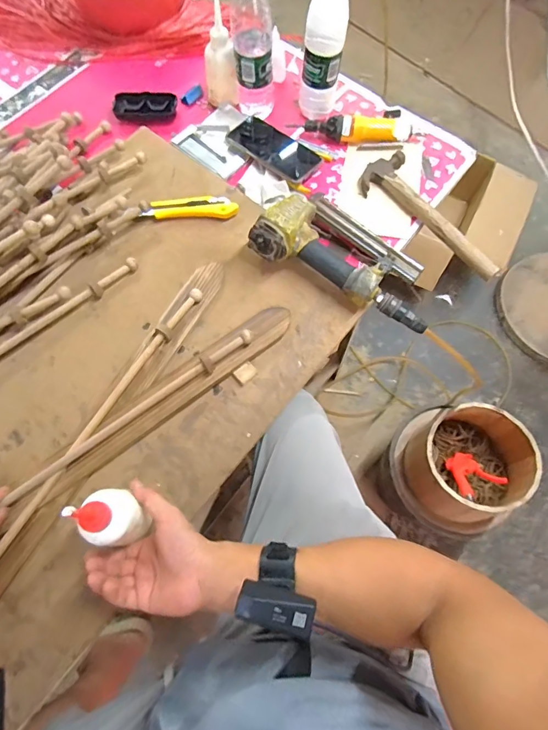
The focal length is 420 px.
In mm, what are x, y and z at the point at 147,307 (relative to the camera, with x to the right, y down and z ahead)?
(-183, -83, 612)

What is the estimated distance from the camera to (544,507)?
3.572 ft

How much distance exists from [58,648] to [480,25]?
2023 millimetres

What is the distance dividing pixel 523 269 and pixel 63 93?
1266 millimetres

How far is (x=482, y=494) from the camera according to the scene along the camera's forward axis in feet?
2.837

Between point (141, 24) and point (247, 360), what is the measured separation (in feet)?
2.156

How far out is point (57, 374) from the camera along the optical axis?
57.8 cm

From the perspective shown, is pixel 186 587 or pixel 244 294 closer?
pixel 186 587

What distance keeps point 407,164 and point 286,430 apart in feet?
1.615

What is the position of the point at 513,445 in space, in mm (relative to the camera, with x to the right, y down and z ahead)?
(467, 158, 819)

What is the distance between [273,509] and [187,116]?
676 mm

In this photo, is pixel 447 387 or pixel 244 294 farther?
pixel 447 387

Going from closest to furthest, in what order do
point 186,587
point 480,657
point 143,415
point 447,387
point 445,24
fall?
point 480,657, point 186,587, point 143,415, point 447,387, point 445,24

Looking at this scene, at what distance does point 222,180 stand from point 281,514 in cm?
52.3

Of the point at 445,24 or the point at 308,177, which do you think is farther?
the point at 445,24

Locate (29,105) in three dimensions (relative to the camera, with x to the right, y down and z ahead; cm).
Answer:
(-43.7, -46.3, 75.1)

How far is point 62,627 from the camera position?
0.473 metres

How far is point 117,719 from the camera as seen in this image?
50.5 centimetres

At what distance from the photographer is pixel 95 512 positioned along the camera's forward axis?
40.6cm

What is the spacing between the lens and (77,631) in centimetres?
47.6

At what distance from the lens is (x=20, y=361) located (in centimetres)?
57.8

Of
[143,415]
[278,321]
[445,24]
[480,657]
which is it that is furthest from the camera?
[445,24]

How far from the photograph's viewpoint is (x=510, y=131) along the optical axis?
1420 millimetres
